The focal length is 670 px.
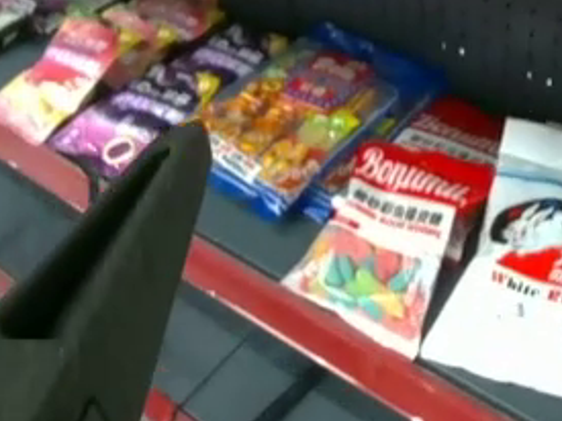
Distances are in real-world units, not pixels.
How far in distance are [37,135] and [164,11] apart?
0.232 meters

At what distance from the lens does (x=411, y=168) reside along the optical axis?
56.2cm

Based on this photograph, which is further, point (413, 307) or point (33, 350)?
point (413, 307)

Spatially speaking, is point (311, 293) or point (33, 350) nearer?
point (33, 350)

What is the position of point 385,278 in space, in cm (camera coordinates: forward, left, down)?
(52.3, -8.2, 5.3)

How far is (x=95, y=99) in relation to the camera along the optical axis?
771mm

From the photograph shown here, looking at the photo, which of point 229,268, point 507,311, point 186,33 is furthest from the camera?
point 186,33

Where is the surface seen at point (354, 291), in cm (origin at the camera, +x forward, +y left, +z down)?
(52.9, -5.9, 6.3)

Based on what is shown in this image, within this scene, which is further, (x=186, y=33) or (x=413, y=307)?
(x=186, y=33)

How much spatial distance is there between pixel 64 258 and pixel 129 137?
0.612 m

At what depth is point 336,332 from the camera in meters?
0.528

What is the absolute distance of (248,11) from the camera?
33.52 inches

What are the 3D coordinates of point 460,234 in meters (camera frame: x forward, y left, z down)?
(0.525, -0.144, 0.019)

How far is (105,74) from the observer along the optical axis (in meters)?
0.765

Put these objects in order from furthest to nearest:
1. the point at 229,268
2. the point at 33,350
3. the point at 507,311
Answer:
the point at 229,268 → the point at 507,311 → the point at 33,350

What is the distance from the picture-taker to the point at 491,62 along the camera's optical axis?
2.095 ft

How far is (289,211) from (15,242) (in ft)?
2.482

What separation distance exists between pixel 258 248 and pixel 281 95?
172 mm

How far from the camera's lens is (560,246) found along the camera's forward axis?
0.485m

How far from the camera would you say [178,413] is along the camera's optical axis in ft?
3.207

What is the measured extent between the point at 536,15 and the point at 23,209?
0.975 metres

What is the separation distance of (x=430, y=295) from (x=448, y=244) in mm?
44

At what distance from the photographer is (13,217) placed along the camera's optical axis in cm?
126.1
